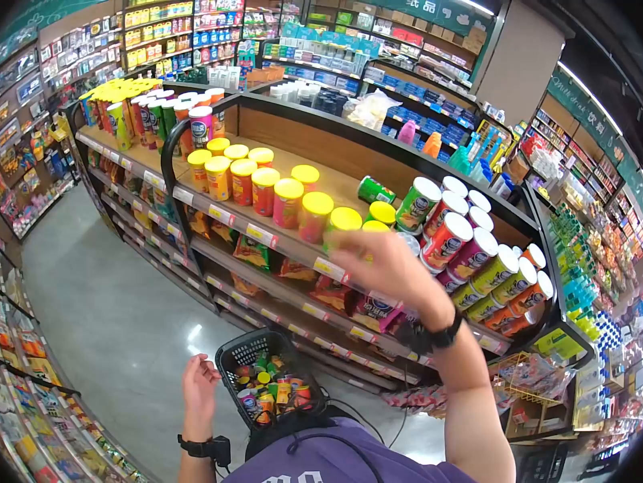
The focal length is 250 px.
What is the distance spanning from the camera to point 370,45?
2.50m

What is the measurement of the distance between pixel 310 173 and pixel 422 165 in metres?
0.39

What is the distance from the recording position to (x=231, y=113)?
83.9 centimetres

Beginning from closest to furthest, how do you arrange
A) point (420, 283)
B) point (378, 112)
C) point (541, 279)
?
point (420, 283) < point (541, 279) < point (378, 112)

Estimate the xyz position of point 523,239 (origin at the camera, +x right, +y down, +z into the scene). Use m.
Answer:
(0.734, -0.009, 0.673)

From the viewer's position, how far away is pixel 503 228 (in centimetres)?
70.0

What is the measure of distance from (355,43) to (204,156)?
10.338 ft

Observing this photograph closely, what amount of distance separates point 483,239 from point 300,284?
0.59 metres

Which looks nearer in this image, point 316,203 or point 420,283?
point 420,283

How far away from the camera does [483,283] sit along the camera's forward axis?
18.91 inches

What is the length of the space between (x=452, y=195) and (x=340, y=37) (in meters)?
3.31

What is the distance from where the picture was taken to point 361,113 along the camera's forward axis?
0.79 meters

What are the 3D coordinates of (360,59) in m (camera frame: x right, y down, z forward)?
(0.451, -2.023, 2.174)

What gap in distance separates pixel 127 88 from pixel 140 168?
0.58m

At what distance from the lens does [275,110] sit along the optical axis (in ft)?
2.72

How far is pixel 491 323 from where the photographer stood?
552 mm

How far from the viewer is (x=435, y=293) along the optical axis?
0.963 feet

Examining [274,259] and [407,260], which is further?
[274,259]

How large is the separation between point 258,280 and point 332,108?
2.437ft

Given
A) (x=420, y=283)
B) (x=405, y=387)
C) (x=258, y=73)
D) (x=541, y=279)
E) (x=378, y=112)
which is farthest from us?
(x=405, y=387)

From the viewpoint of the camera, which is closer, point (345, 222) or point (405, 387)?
point (345, 222)

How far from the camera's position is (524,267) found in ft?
1.40

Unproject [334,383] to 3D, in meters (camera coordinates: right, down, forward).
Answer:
(0.093, 0.959, 1.472)
